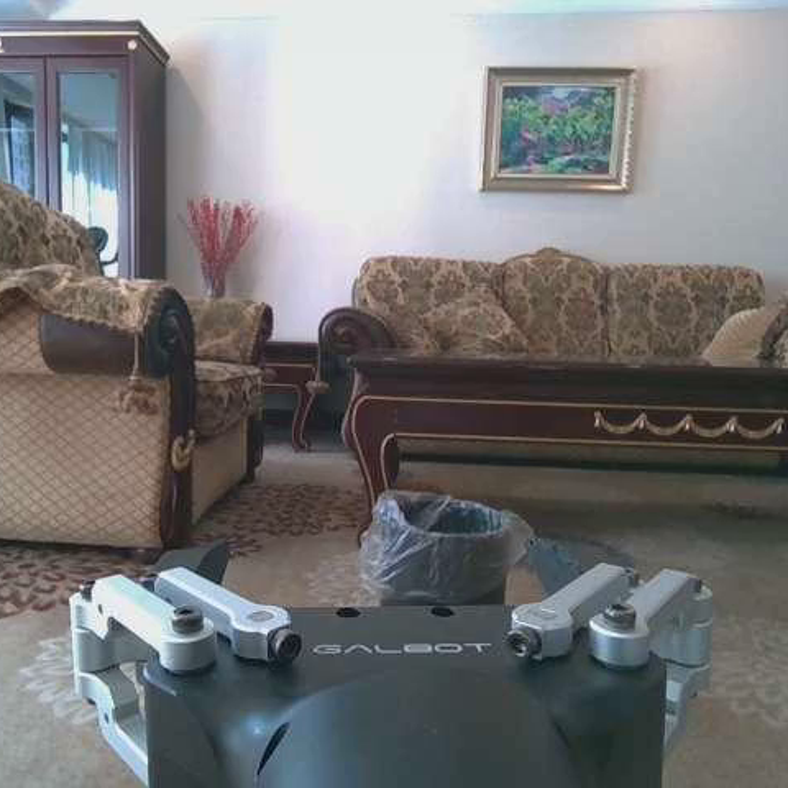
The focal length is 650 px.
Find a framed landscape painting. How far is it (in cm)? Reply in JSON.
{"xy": [557, 130], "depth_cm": 346.8}
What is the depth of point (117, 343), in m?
1.327
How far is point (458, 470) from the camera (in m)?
2.695
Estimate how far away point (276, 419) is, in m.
3.663
